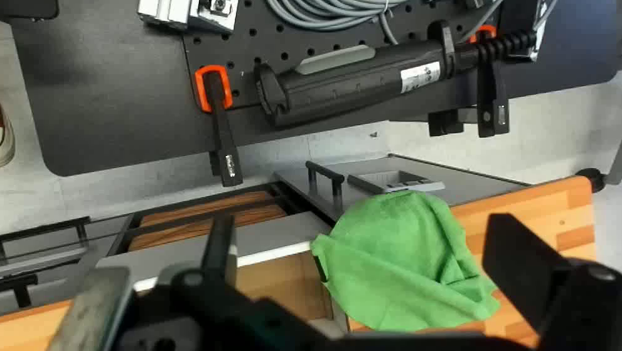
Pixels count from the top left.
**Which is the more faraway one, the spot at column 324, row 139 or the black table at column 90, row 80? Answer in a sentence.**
As for the spot at column 324, row 139 and the black table at column 90, row 80, the farther away is the spot at column 324, row 139.

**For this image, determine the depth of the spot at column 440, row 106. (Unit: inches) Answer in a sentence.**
The spot at column 440, row 106 appears at a camera distance of 19.2 in.

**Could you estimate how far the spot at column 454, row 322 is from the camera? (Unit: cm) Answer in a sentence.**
The spot at column 454, row 322 has a depth from the camera of 63.3 cm.

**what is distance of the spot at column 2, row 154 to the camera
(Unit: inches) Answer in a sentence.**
Seen from the camera, the spot at column 2, row 154 lies at a depth of 28.4 in.

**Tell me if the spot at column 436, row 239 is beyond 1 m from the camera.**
No

